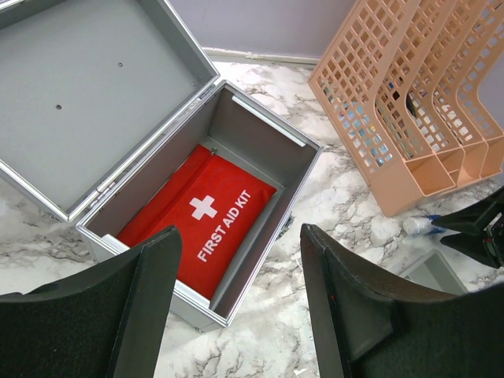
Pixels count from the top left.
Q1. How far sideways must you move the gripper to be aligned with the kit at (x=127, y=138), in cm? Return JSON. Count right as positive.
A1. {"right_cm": -13.2}

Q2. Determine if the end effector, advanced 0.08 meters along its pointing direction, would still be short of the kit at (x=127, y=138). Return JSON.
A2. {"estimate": true}

